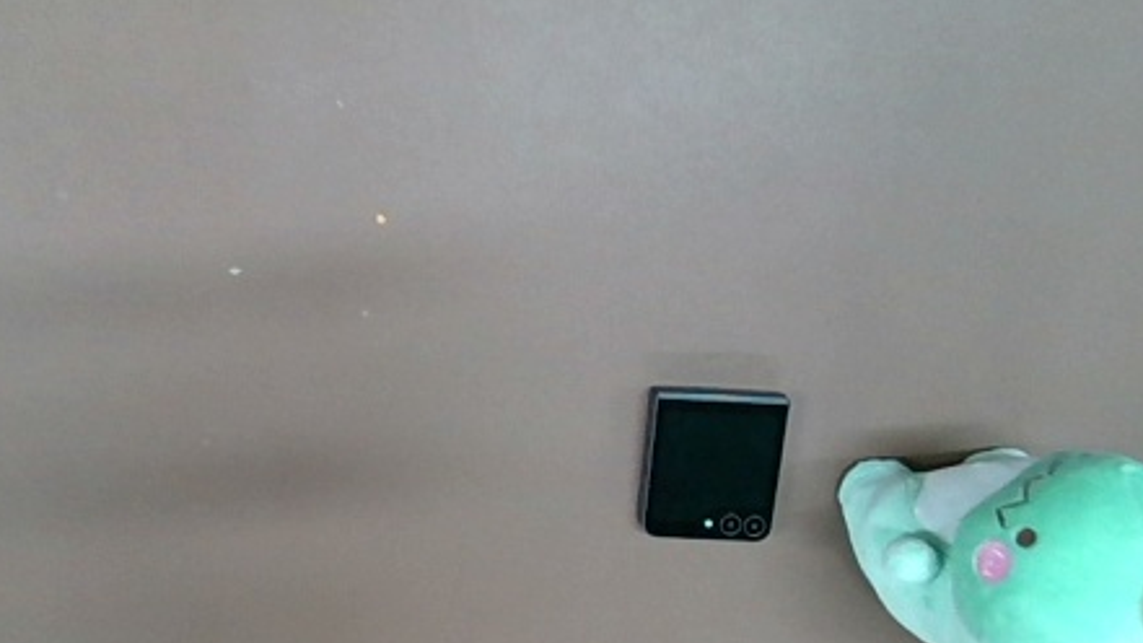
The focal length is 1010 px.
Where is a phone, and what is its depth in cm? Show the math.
Position in the image: (711, 436)
Opposite edges: (707, 537), (720, 390)
Apparent size = sqrt((720 - 707)^2 + (537 - 390)^2) = 148 px
True size ≈ 8.5 cm
Distance from the camera = focal length * true size / apparent size = 1010 * 8.5 / 148 = 58.0 cm
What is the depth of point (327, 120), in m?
0.51
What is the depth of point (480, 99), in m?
0.51
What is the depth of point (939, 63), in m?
0.49
